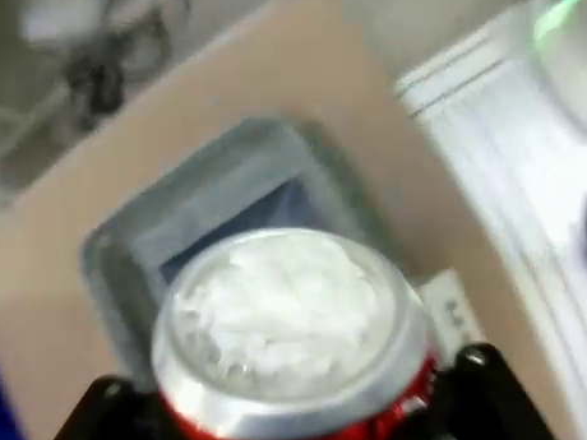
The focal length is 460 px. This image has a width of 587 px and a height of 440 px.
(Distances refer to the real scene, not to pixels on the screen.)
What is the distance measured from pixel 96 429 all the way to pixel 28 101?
1.863 meters

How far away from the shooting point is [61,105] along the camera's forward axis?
5.049ft

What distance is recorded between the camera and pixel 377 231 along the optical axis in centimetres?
37.4

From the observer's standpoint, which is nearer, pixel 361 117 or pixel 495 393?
pixel 495 393

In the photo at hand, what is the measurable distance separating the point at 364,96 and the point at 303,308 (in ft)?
1.056

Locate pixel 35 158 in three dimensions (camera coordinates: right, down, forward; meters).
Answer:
(-0.991, -0.236, 1.580)

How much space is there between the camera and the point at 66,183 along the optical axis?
48.4 cm

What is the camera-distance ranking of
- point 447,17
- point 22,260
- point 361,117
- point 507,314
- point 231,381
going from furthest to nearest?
point 447,17
point 22,260
point 361,117
point 507,314
point 231,381

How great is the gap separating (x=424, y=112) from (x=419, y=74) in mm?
46

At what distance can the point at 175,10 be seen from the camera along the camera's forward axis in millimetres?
1415

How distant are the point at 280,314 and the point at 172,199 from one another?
311 mm

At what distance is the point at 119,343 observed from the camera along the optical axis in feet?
1.165

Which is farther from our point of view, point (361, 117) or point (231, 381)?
point (361, 117)

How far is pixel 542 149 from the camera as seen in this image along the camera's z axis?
1.525 ft

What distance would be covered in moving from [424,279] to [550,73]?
0.279 m

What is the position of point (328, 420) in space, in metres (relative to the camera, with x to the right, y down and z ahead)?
(0.007, 0.039, 0.085)

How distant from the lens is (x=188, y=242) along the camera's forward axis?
413mm

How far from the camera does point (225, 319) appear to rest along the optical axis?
0.099m

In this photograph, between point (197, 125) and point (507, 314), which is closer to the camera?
point (507, 314)

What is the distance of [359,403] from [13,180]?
75.03 inches

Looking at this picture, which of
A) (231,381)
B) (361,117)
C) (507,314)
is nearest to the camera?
(231,381)

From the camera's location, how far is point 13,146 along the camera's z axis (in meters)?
1.612

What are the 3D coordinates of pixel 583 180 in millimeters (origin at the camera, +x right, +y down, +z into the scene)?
(325, -43, 446)
